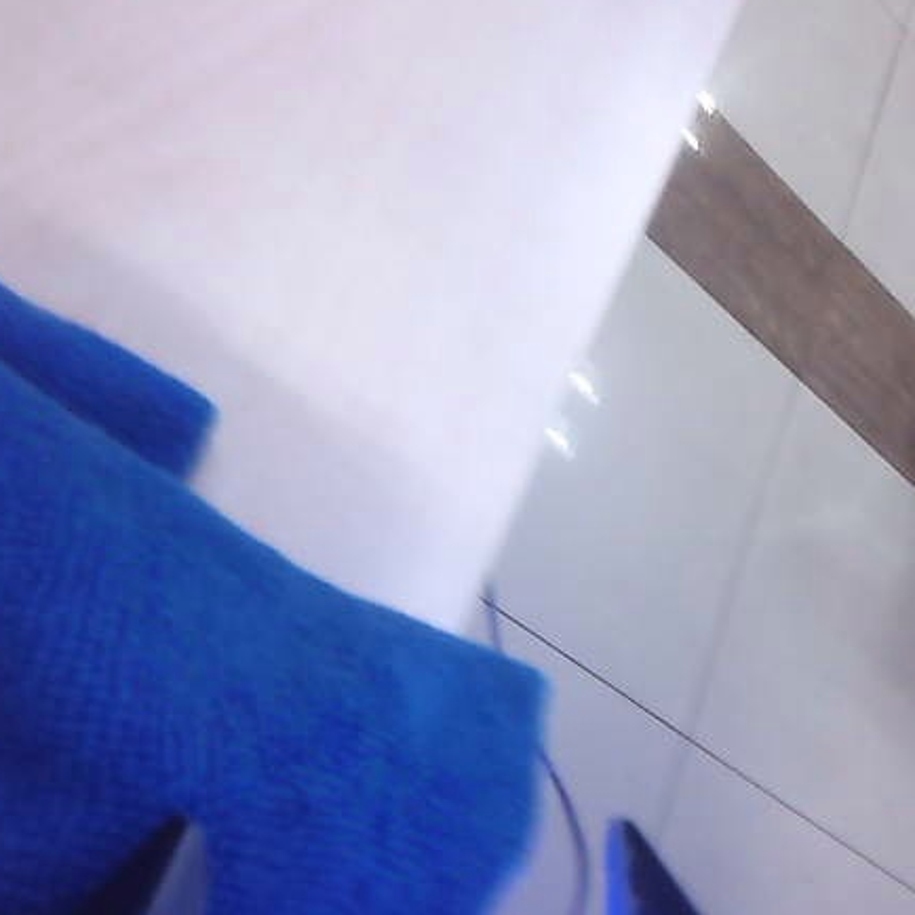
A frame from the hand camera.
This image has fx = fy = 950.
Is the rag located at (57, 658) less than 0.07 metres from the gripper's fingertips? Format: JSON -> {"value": true}
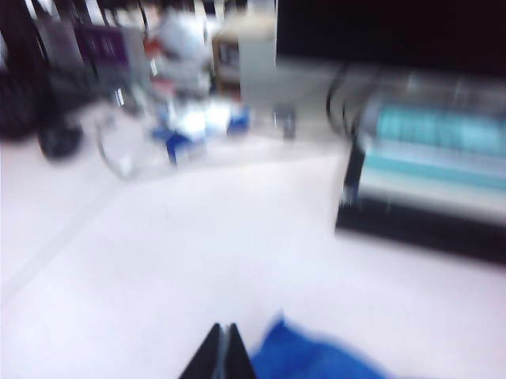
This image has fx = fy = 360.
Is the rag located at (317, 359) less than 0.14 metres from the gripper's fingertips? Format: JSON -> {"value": false}
